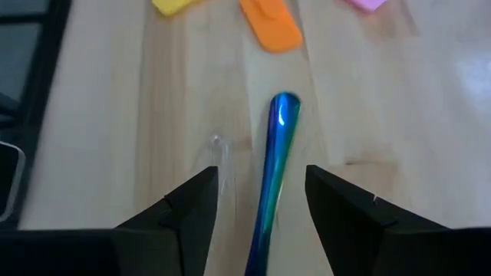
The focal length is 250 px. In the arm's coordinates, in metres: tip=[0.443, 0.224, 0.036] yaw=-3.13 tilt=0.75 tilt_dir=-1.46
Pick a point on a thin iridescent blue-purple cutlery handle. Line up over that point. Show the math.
Thin iridescent blue-purple cutlery handle: at (278, 153)
Going straight down, the gripper lands at: (268, 195)
Error right in the image ≈ 0.006 m
Error up in the image ≈ 0.024 m
Image right, in the arm's axes = (cos(yaw), sin(yaw)) = (cos(-3.13), sin(-3.13)) = (-1.000, -0.012)
Image up, in the arm's axes = (-sin(yaw), cos(yaw)) = (0.012, -1.000)
Move = error right × image right + error up × image up = 0.006 × (-1.000, -0.012) + 0.024 × (0.012, -1.000) = (-0.006, -0.024) m
Goal = tip + move = (0.443, 0.224) + (-0.006, -0.024) = (0.437, 0.200) m
Distance to move = √((-0.006)² + (-0.024)²) = 0.025 m
Lined up already (within 0.02 m)? 0.025 ≥ 0.02, so no
